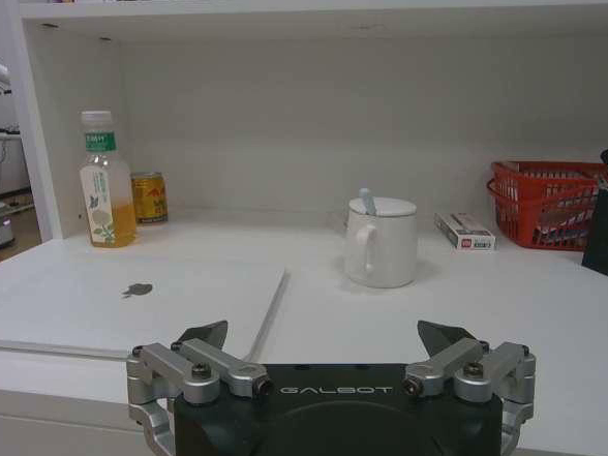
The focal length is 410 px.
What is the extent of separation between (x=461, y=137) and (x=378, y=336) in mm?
500

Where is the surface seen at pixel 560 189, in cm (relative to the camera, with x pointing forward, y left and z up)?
(58.1, -36.9, 5.5)

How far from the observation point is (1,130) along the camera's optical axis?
3004 mm

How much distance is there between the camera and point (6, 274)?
1.731 ft

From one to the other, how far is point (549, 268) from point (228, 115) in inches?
23.92

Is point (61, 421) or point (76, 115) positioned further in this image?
point (76, 115)

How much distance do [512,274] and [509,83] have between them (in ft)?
1.215

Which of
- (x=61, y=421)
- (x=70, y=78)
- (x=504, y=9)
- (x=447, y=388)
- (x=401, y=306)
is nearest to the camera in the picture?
(x=447, y=388)

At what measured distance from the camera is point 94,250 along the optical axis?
61.0cm

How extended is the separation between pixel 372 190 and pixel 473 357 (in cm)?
64.8

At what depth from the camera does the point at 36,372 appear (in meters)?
0.336

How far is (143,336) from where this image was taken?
36.9 cm

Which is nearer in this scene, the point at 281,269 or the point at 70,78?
the point at 281,269

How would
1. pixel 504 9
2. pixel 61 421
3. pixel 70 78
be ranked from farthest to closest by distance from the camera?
pixel 70 78 > pixel 504 9 > pixel 61 421

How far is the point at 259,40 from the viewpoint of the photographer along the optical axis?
74.6 cm

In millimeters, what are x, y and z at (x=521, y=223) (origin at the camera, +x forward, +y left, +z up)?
(623, -334, 6)

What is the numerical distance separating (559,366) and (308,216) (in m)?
0.513

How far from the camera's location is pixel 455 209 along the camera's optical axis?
789 millimetres

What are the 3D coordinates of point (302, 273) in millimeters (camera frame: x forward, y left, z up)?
(537, 2, -60)

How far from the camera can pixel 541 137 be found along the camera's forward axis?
73.2cm

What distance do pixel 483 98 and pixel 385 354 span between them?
55.6 cm

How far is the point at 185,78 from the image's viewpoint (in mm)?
785

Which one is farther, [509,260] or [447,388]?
[509,260]
